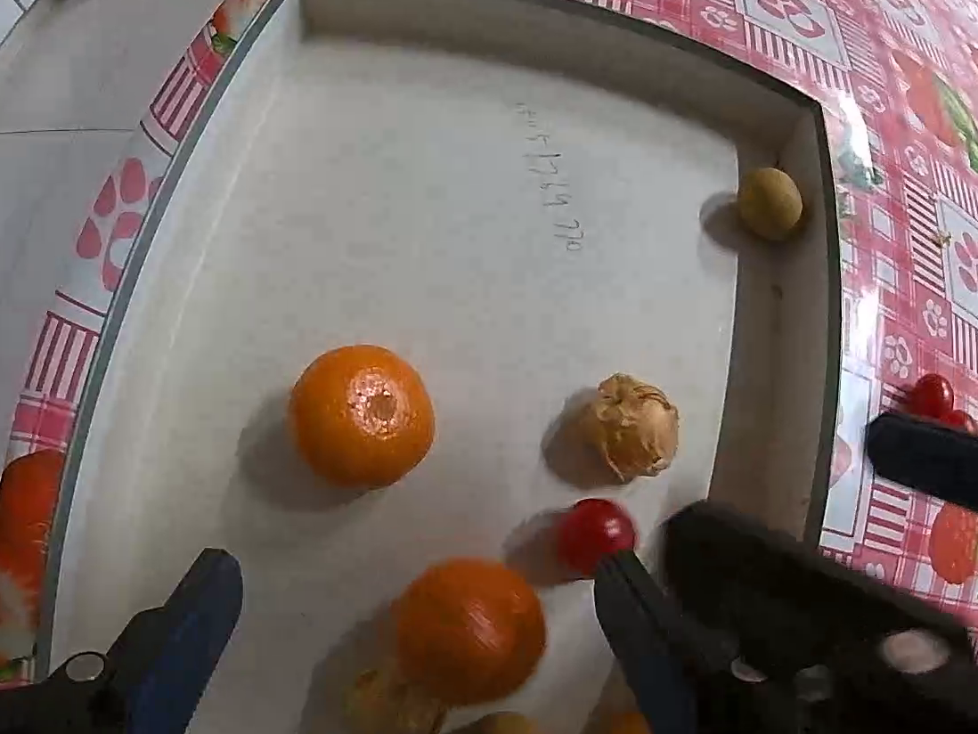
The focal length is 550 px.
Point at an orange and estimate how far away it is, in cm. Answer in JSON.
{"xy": [359, 409], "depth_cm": 13.3}
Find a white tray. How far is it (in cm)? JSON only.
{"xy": [364, 180], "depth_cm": 17.6}
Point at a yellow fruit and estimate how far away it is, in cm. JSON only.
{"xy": [770, 200], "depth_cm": 15.0}
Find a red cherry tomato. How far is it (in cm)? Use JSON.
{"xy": [597, 530], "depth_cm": 14.0}
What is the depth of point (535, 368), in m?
0.17
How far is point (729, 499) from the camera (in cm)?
15.7
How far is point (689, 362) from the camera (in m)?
0.16
